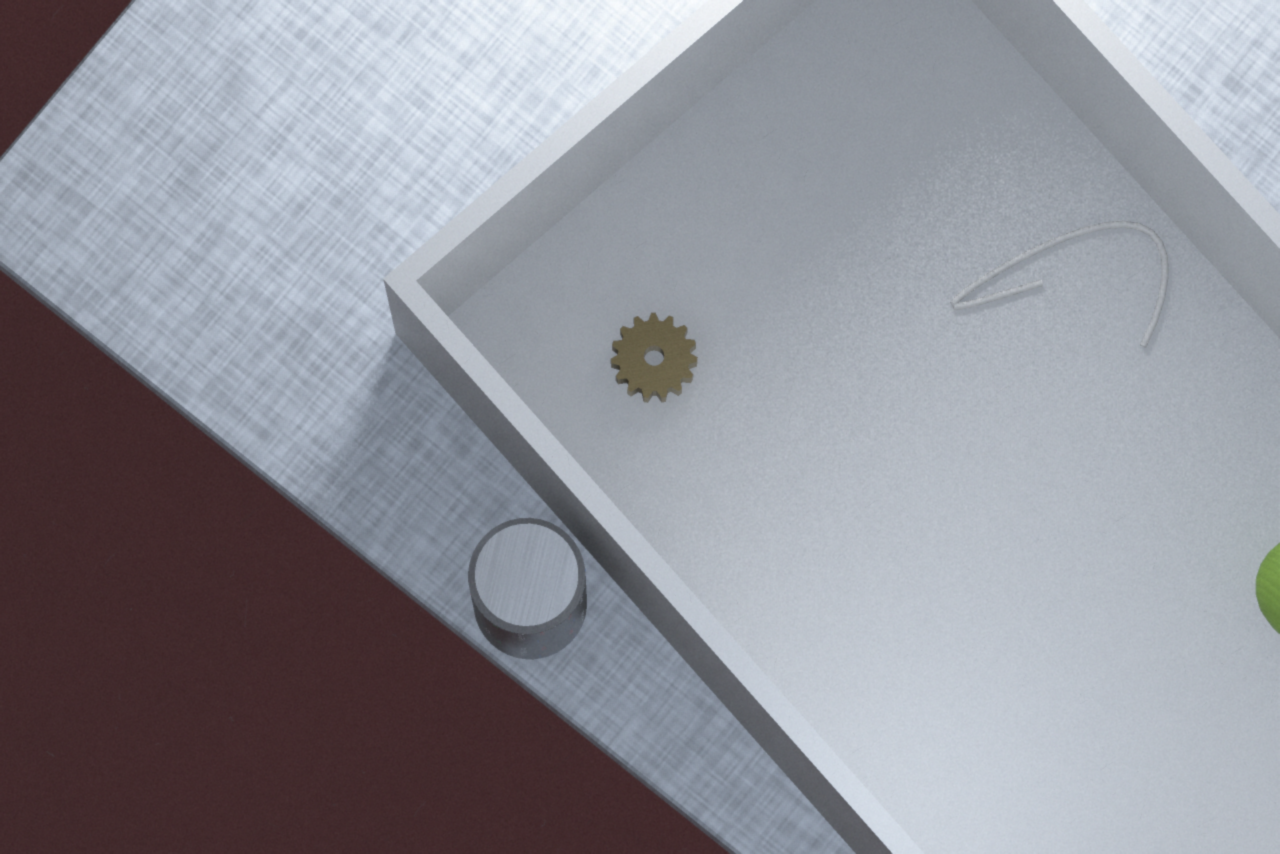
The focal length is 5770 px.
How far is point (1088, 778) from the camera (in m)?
3.34
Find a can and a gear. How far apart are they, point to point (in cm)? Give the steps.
Can: pixel (528, 588), depth ~ 323.5 cm
Gear: pixel (654, 374), depth ~ 335.9 cm
Offset across the image ~ 14.0 cm
Depth offset = 335.9 - 323.5 = 12.4 cm
Straight-line distance = sqrt(offset across the image**2 + depth offset**2) = sqrt(14.0**2 + 12.4**2) = 18.7 cm
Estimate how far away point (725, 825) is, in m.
3.33
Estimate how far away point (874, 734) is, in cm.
334.1
